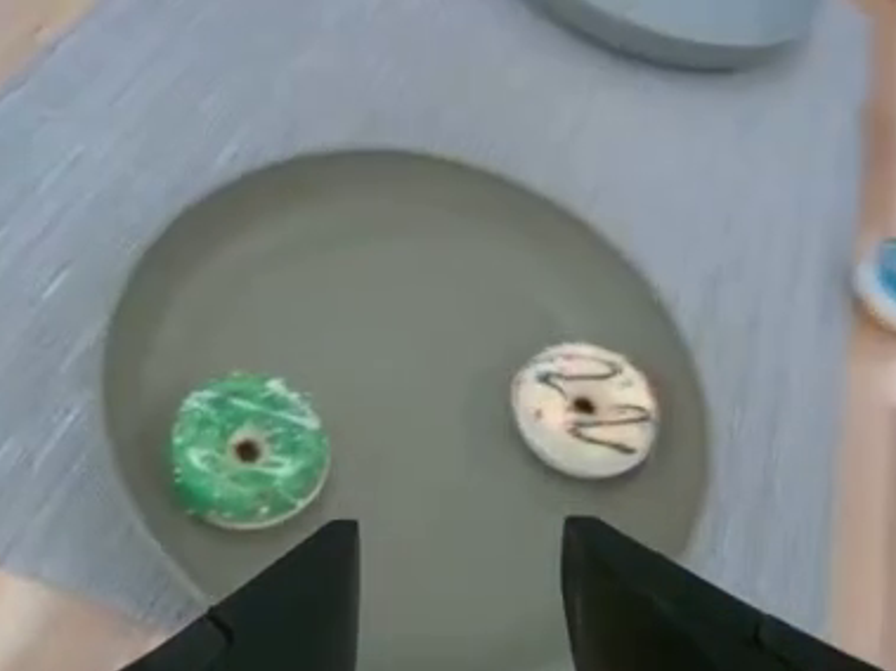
> Which side of the image would the tiny green donut located at (247, 431) move toward on its way to the white-iced sprinkled donut located at (585, 400), the left or the right?
right
> Is the tiny green donut located at (247, 431) too wide to grasp if the fingers open to 0.03m? Reply YES or NO.
YES
> Hey, can you tell me if the white-iced sprinkled donut located at (585, 400) is narrower than 0.03m? Reply YES or NO.
NO
